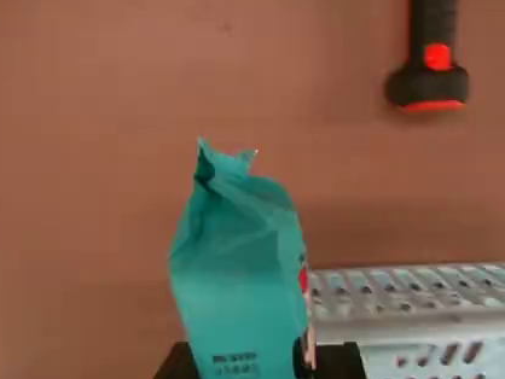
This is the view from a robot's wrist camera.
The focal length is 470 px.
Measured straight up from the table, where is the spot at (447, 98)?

7.2 centimeters

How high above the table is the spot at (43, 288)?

0.0 centimeters

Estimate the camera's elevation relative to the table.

38.4 centimeters

